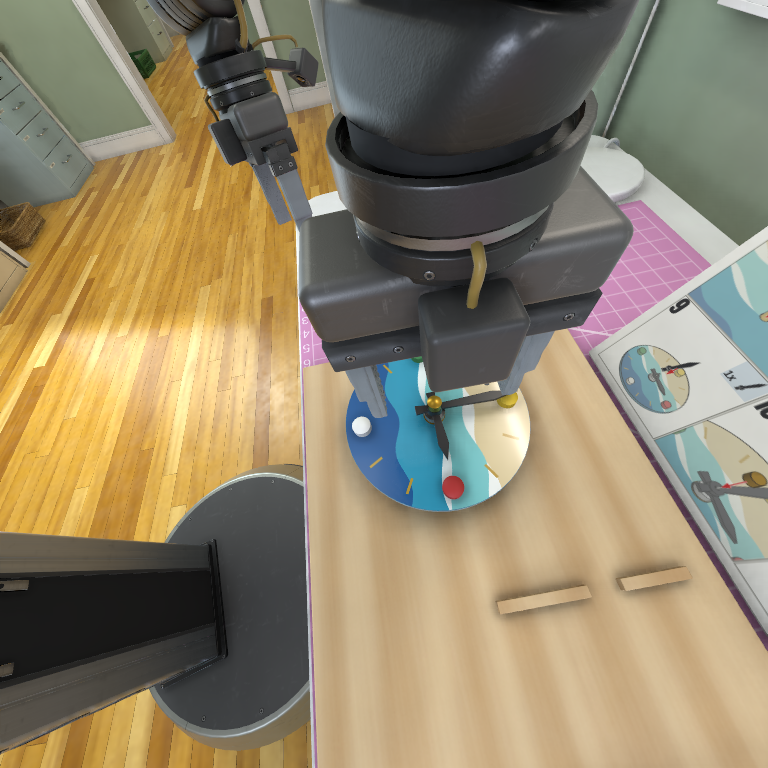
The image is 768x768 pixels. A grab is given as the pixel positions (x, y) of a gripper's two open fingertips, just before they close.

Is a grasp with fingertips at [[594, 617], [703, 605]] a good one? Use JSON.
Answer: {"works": false, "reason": "misses"}

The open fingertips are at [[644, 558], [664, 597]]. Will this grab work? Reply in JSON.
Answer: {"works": true}

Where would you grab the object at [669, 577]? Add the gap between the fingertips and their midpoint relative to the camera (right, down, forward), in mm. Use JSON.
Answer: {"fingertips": [[629, 539], [672, 621]], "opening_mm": 55, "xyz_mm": [205, 149, 238]}

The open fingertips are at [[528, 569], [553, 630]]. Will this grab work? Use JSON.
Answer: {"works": true}

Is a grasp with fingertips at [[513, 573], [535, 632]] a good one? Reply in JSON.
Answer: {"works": true}

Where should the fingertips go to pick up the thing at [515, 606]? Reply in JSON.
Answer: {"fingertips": [[532, 575], [549, 623]]}

